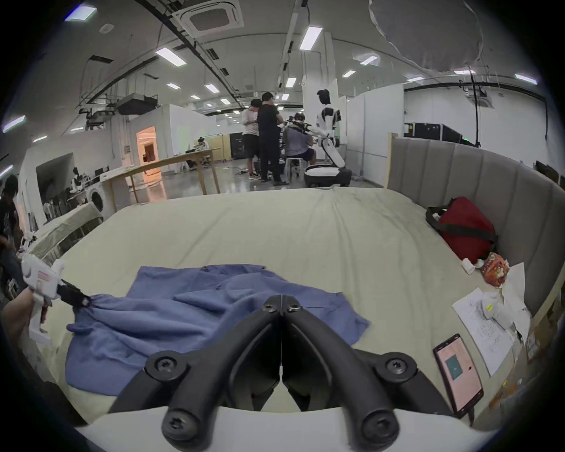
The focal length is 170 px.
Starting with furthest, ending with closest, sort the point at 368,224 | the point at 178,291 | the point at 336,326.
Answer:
the point at 368,224, the point at 178,291, the point at 336,326

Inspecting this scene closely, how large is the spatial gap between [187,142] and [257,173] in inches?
206.29

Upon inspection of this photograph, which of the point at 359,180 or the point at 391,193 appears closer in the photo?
the point at 391,193

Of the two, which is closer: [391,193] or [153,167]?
[391,193]

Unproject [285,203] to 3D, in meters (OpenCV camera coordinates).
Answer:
(0.015, -0.102, 0.765)

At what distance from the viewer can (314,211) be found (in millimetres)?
673

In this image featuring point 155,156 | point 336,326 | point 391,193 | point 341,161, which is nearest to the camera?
point 336,326

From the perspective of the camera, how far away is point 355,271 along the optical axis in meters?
0.354

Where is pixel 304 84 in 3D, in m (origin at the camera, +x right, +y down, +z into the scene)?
(0.749, -4.904, 4.414)

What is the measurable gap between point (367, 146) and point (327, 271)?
3175 mm

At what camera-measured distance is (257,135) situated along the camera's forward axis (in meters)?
2.847

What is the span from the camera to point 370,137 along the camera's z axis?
2.513 metres

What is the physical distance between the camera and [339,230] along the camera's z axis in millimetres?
524

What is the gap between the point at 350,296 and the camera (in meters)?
0.293

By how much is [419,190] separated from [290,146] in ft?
8.109

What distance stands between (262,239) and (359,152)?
3345mm

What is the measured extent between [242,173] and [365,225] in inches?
162.05

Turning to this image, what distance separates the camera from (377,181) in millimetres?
2610

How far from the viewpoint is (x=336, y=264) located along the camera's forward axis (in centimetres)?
38.0

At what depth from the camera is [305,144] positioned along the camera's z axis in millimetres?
2732

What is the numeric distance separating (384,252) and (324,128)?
2190 mm

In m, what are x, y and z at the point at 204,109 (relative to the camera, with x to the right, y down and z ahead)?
(-3.607, -5.380, 5.963)

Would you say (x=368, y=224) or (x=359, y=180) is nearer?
(x=368, y=224)
